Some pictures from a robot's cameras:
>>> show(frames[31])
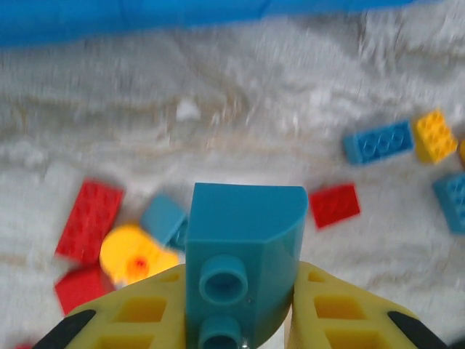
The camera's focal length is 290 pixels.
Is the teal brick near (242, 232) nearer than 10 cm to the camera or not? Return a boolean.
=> True
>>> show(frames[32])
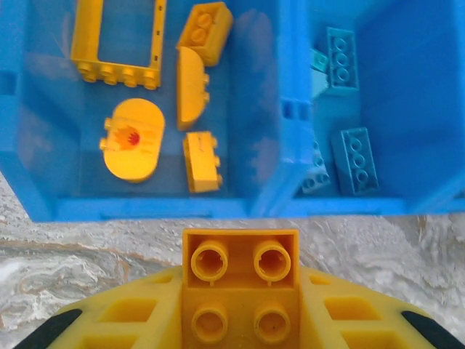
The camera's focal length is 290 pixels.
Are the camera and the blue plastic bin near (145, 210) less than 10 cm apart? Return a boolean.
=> False
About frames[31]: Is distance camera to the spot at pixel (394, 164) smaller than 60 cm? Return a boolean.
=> True
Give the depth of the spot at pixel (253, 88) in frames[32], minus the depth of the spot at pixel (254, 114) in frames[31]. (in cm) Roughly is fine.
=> -6 cm
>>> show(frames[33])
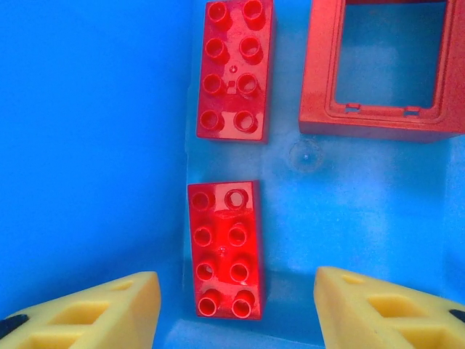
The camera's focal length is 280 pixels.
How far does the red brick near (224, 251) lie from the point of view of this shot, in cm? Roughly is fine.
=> 13 cm
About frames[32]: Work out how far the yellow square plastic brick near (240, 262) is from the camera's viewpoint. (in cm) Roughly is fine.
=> 8 cm
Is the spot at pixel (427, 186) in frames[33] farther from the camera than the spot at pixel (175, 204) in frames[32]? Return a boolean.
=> False
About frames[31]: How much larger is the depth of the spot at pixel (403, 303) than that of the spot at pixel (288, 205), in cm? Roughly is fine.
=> 24 cm
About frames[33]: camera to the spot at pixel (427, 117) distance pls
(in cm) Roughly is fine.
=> 10 cm
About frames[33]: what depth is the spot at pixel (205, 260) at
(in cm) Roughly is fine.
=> 13 cm
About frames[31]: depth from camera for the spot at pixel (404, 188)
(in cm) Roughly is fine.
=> 31 cm
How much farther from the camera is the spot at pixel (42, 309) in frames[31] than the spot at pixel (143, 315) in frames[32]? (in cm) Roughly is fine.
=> 16 cm
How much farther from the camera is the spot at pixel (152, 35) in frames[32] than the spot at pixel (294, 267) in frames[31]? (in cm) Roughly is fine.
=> 18 cm
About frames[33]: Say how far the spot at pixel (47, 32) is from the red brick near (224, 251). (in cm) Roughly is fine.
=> 10 cm
